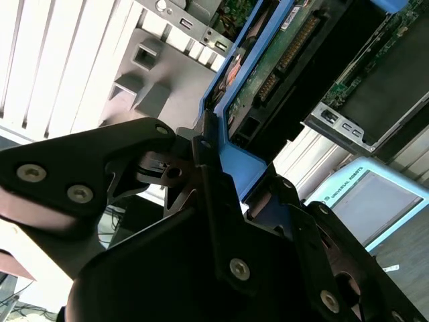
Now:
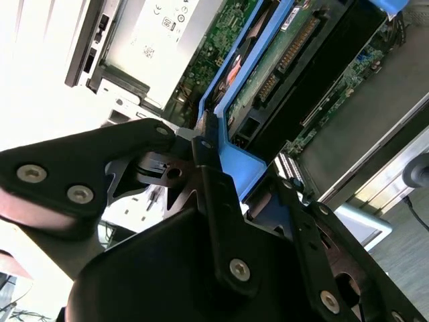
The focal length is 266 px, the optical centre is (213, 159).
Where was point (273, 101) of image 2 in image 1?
moved
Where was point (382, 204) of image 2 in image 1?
[422, 170]
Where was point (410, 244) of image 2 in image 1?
[422, 235]
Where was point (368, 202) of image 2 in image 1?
[408, 167]
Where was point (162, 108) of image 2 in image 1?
[209, 19]
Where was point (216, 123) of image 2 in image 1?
moved
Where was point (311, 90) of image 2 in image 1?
moved
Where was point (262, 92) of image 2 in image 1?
moved
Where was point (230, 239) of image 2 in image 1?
on the gripper
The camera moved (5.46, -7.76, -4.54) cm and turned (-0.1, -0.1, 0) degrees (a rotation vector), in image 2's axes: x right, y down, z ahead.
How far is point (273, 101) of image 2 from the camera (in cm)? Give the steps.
Same point in image 1: it moved, so can't triangulate
Depth by eye ≈ 12.8 cm
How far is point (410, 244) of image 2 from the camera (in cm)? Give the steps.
Same point in image 1: (422, 235)
Lens distortion: small
Corrected for the turn = (422, 235) rotated by (0.1, 0.1, 0) degrees = (423, 235)
Parallax in x = 423 − 410 = 13 px
Pixels from centre = 423 − 213 = 210 px
Depth = (focal length × move right − pixels from centre × move ahead) / parallax = (266 × 5.46 − 210 × (-4.54)) / 13 = (1452.36 − (-953.4)) / 13 = 2405.76 / 13 = 185.1 cm
